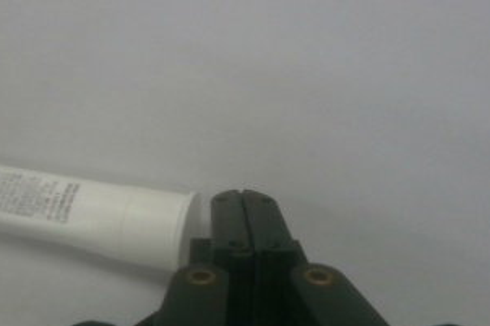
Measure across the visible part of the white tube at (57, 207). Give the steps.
Actual span ≈ 1.9 cm
Edge pixels: (53, 240), (62, 178)
Apparent span = sqrt((62 - 53)^2 + (240 - 178)^2) = 63 px
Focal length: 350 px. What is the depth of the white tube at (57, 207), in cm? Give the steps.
Depth = focal length * actual span / apparent span = 350 * 1.9 / 63 = 10.6 cm
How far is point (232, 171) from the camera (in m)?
0.134
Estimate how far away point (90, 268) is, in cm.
12.1
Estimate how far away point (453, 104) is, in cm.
14.2
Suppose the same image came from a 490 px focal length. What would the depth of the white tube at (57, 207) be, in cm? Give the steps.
Depth = focal length * actual span / apparent span = 490 * 1.9 / 63 = 14.8 cm
